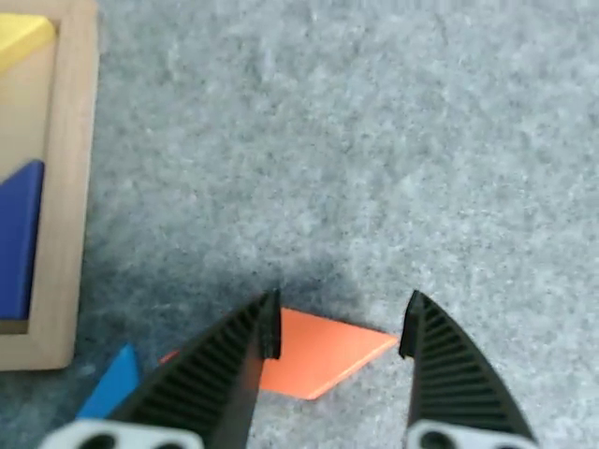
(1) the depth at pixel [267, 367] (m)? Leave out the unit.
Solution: 0.129
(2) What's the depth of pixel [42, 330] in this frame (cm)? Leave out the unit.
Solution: 12.0
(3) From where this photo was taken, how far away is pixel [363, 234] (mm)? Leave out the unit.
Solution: 153
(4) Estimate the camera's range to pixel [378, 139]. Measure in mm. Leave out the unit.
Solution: 161
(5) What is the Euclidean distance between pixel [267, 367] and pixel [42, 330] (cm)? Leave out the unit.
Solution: 6.5
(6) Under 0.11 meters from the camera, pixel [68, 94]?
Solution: No
